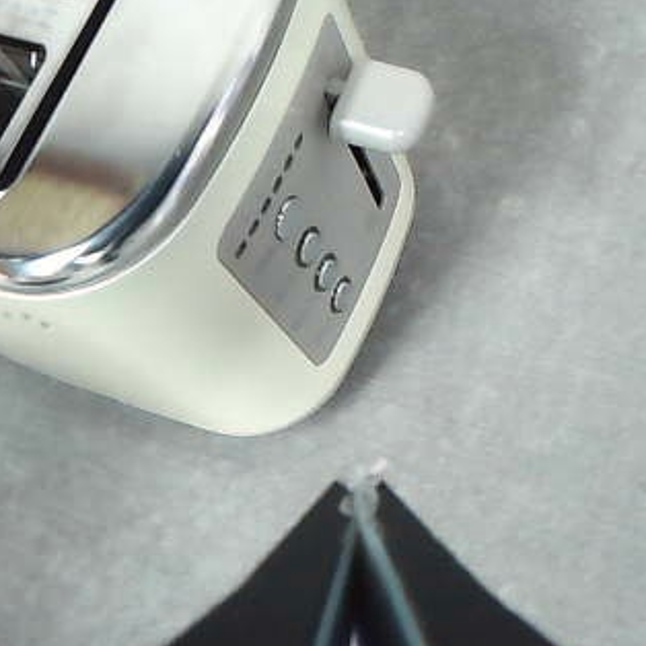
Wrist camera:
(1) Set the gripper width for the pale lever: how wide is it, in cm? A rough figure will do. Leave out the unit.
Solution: 3
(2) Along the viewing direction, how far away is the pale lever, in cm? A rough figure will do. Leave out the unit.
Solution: 28
